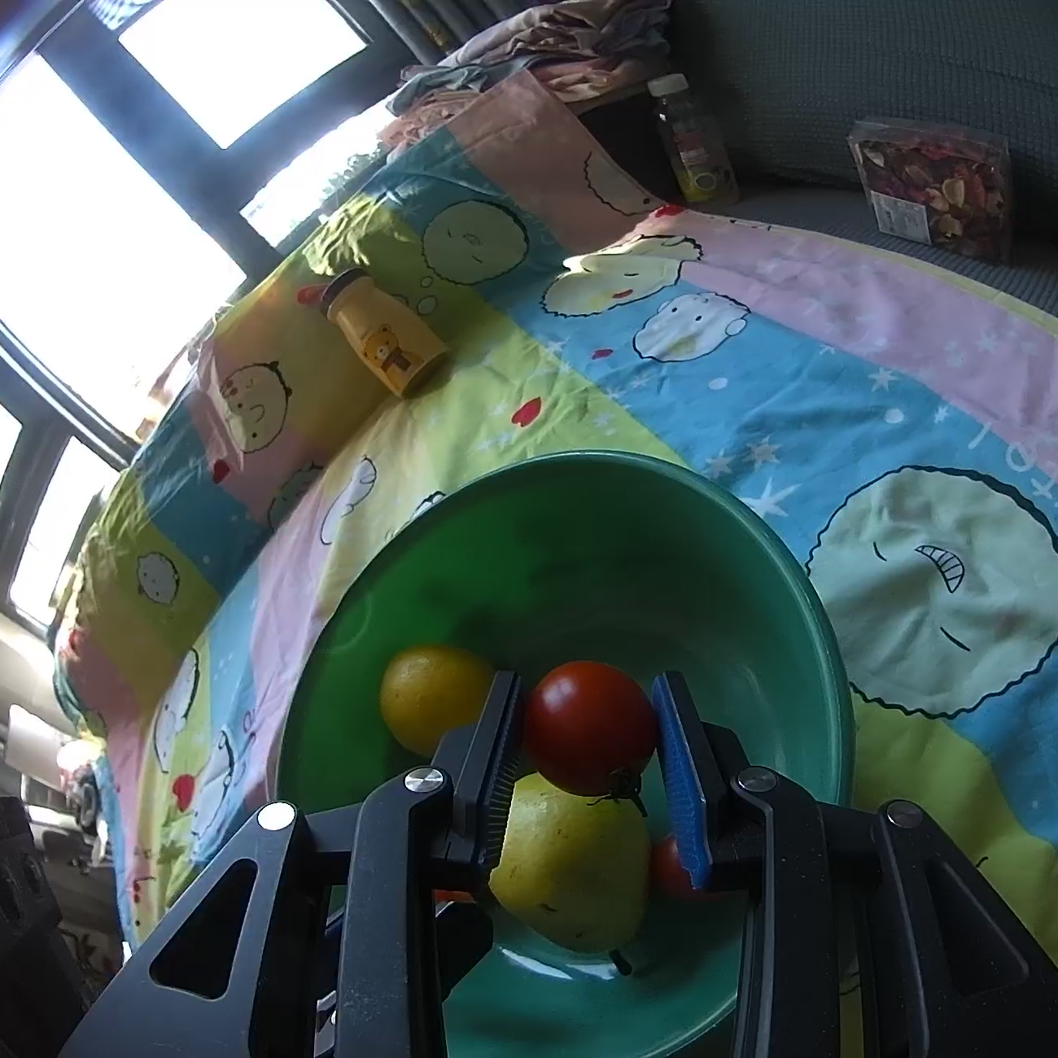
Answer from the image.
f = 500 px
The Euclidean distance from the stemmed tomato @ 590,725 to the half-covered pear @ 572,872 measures 5.4 centimeters.
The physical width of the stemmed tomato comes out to 3.1 centimeters.
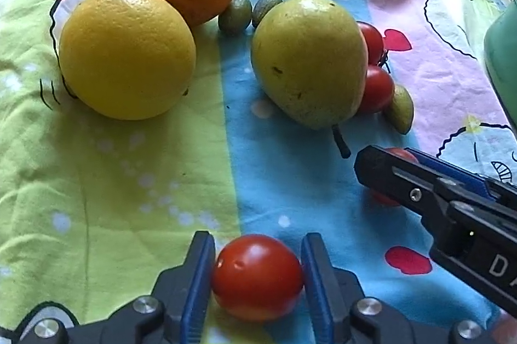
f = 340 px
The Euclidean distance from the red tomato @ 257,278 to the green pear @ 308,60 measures 8.5 centimeters.
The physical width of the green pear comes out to 5.7 centimeters.
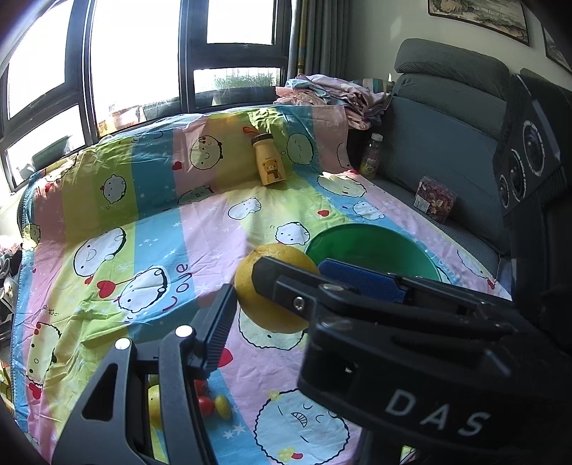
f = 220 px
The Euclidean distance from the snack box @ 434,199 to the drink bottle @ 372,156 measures 26.4 centimeters.
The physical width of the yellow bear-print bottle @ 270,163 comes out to 6.8 centimeters.
